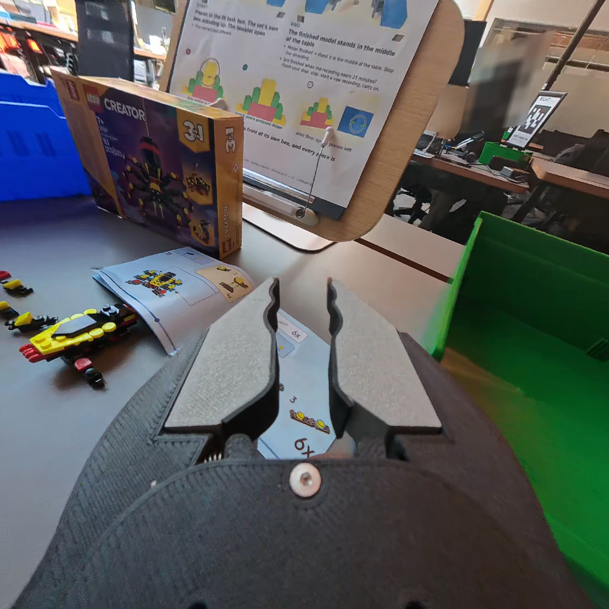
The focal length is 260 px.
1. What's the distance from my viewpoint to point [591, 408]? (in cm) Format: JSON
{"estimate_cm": 23.8}
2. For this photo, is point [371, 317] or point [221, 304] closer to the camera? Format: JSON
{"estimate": "point [371, 317]"}
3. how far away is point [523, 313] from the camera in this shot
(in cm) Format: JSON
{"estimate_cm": 31.9}
